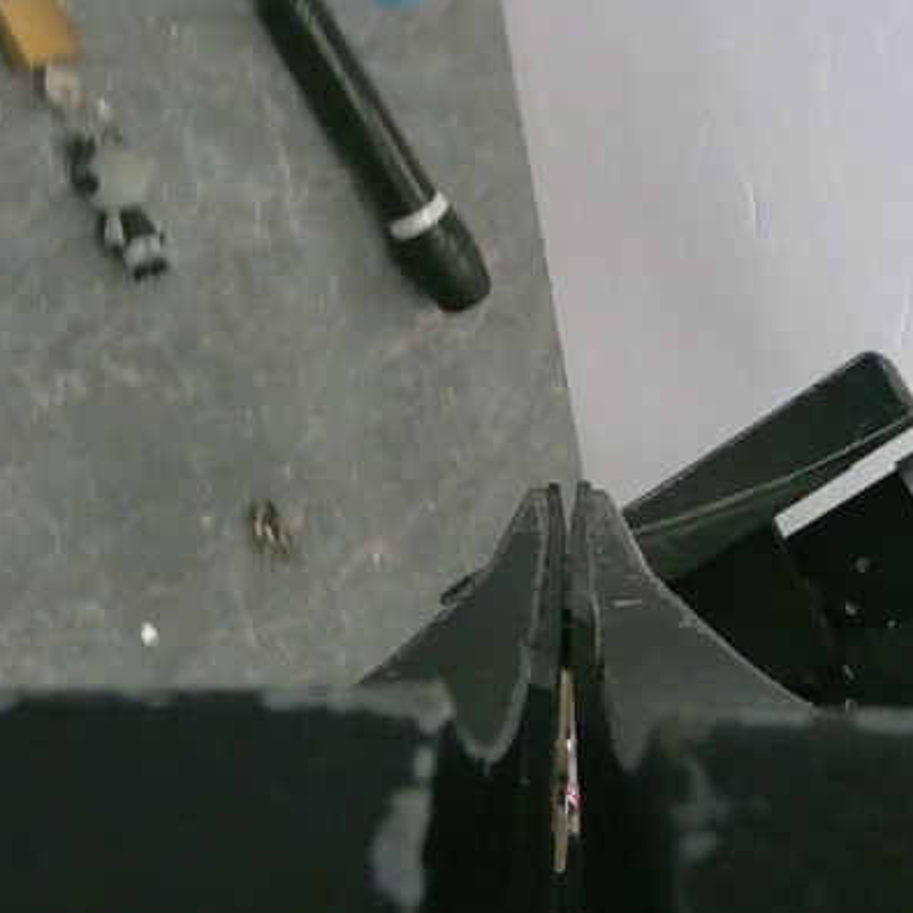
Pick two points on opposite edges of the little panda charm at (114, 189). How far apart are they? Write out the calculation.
True size ≈ 5.5 cm
Edge pixels: (104, 133), (130, 274)
Size in the image = √((130 − 104)² + (274 − 133)²) = 143 px
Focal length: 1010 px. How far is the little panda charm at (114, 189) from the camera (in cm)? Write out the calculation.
Depth = focal length × true size / size in the image = 1010 × 5.5 / 143 = 38.8 cm
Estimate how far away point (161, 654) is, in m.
0.39
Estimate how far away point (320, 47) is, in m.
0.52
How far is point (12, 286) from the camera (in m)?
0.35
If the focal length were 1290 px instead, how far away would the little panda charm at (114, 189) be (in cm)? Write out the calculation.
Depth = focal length × true size / size in the image = 1290 × 5.5 / 143 = 49.6 cm
